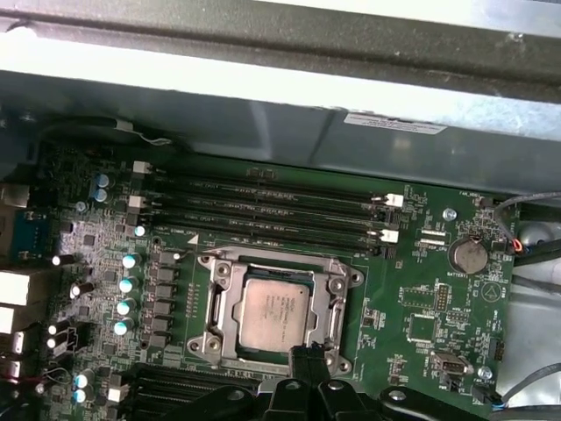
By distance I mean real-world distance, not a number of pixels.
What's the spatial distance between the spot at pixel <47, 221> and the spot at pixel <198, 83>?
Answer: 202 millimetres
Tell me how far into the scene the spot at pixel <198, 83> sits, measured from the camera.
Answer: 66 millimetres
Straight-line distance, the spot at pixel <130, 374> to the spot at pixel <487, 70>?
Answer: 225 millimetres
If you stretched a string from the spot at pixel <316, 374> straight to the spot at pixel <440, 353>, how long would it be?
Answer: 129 millimetres
